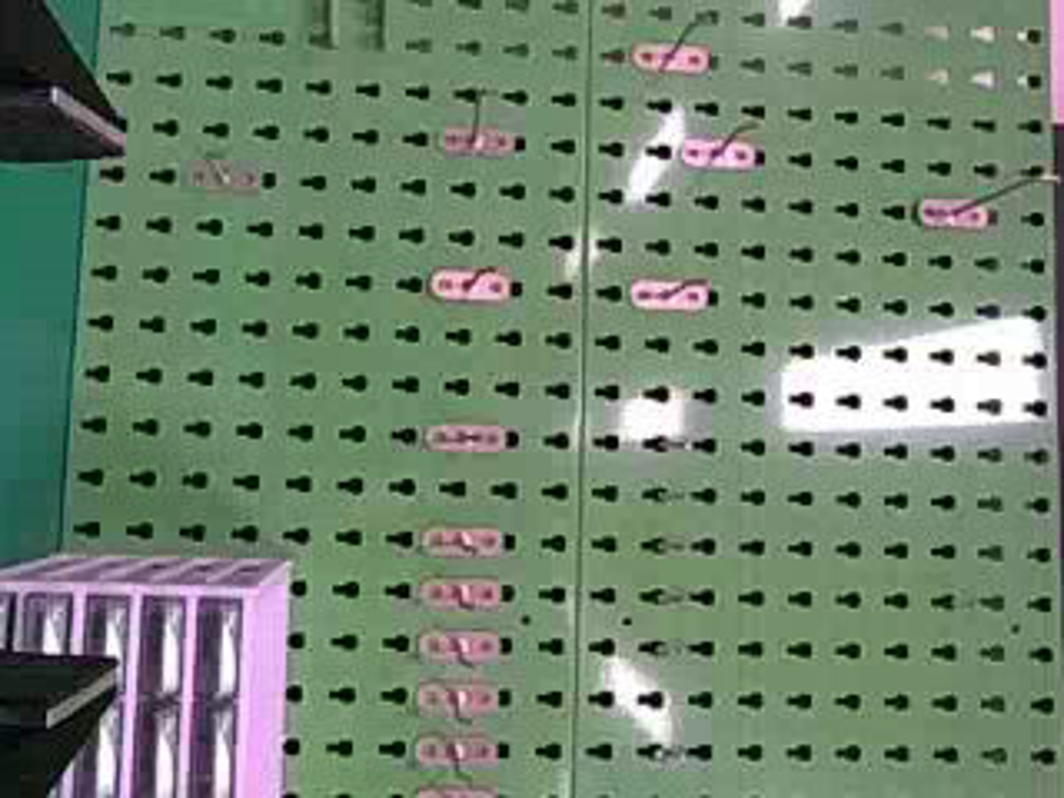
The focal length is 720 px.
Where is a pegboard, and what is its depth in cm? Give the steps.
Pixel: (756, 550)
Endpoints: (74, 399), (1049, 399)
Size in pixels = 1049 - 74 = 975 px
True size: about 98.5 cm
Distance from the camera = focal length * true size / size in pixels = 720 * 98.5 / 975 = 72.7 cm
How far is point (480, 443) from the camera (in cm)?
70.8
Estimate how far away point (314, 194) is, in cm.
71.6
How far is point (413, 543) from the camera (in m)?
0.698
